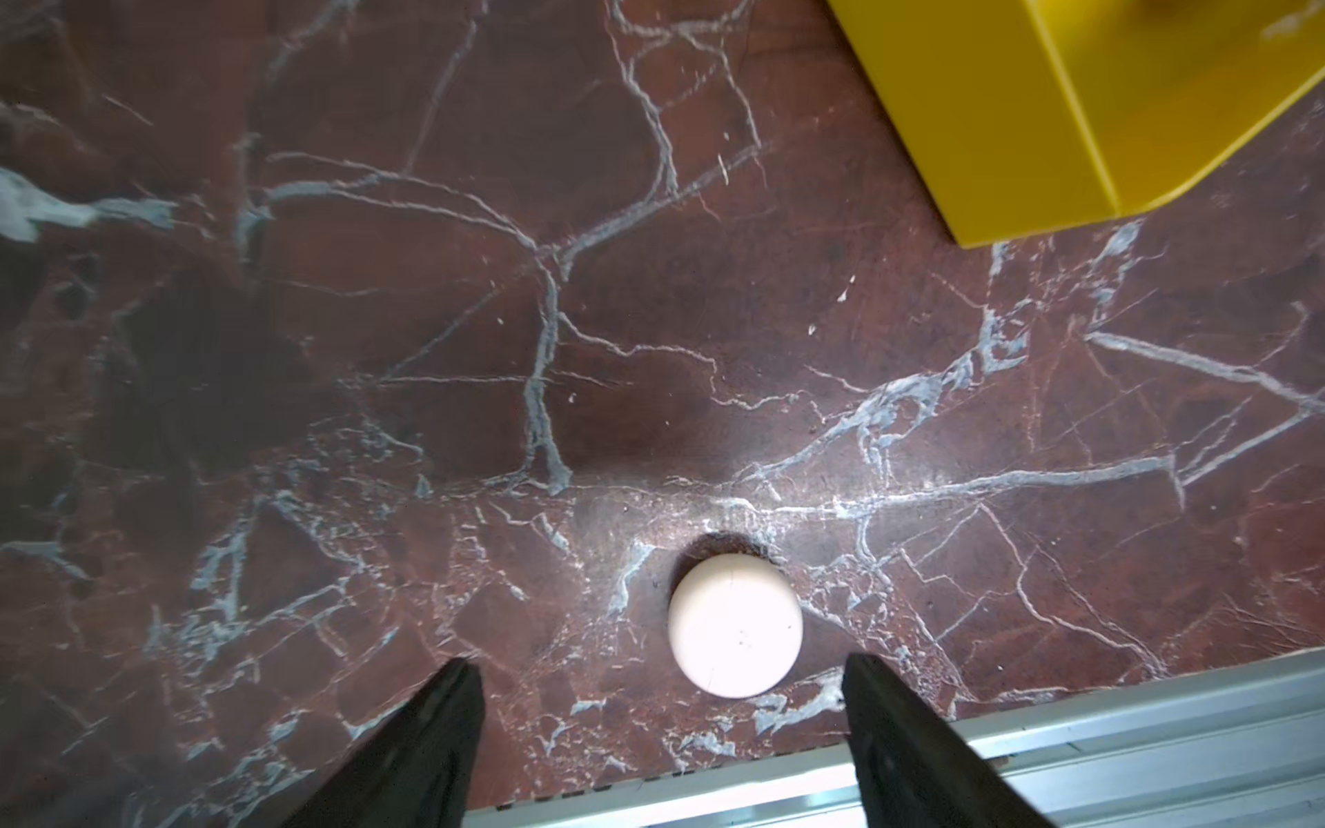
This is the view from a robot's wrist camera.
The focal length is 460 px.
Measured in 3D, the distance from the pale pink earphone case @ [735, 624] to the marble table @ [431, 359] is 14.1 cm.
